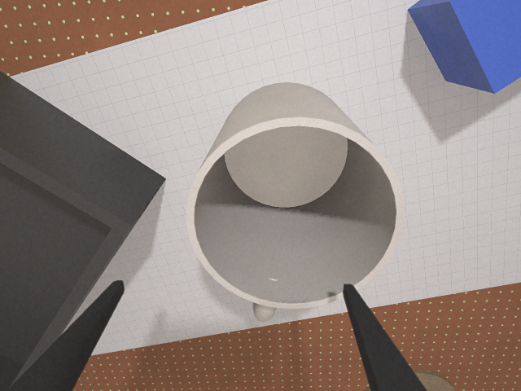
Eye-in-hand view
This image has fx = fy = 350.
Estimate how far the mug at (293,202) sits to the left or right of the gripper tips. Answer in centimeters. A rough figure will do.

Around 3 centimeters right.

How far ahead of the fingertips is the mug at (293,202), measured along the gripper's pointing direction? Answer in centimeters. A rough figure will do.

11 centimeters or so.

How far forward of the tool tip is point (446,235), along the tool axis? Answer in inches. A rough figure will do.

Close to 4 inches.

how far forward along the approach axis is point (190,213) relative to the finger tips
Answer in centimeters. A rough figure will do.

2 centimeters or so.

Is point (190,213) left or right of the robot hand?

Pretty sure it's left.

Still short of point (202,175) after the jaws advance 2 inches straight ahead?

nope

